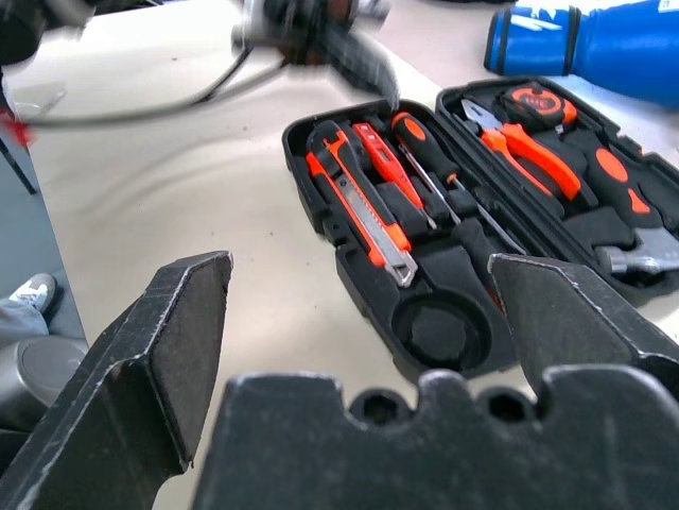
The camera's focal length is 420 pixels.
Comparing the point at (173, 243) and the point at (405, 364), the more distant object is the point at (173, 243).
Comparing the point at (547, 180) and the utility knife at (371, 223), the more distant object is the point at (547, 180).
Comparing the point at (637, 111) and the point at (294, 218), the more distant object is the point at (637, 111).
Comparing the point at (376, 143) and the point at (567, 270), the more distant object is the point at (376, 143).
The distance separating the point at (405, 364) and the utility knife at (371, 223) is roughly 101 millimetres.
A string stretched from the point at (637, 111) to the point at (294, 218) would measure 348 millimetres.
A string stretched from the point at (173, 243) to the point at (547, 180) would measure 292 millimetres.
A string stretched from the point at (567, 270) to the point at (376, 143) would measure 284 millimetres.
